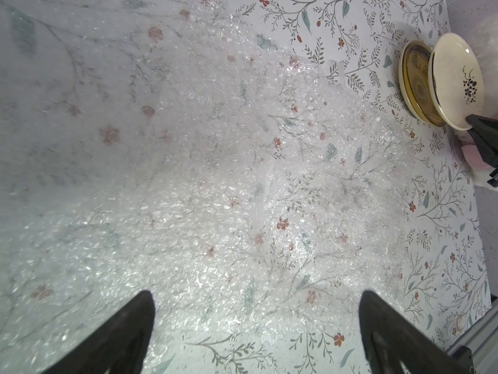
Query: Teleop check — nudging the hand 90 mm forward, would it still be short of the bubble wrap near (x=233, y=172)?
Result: yep
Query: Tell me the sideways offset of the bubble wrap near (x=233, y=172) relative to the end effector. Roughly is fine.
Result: left: 28 mm
